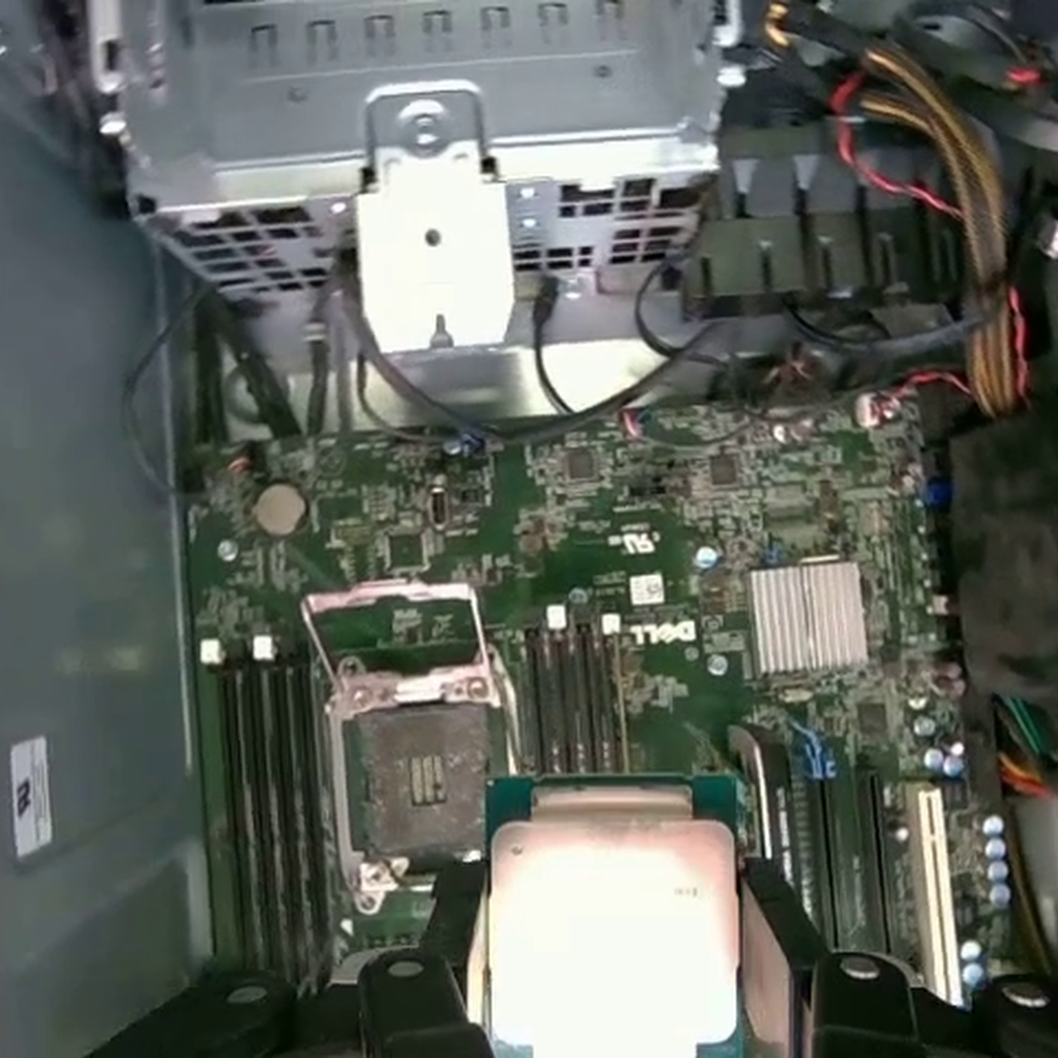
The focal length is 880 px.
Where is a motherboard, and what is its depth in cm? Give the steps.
Position in the image: (660, 596)
Edge pixels: (201, 741), (956, 696)
Apparent size = sqrt((956 - 201)^2 + (741 - 696)^2) = 756 px
Real size: about 30.7 cm
Depth = focal length * real size / apparent size = 880 * 30.7 / 756 = 35.7 cm
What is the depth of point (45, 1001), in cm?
24.0
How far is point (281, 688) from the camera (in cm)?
35.0
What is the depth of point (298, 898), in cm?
34.8
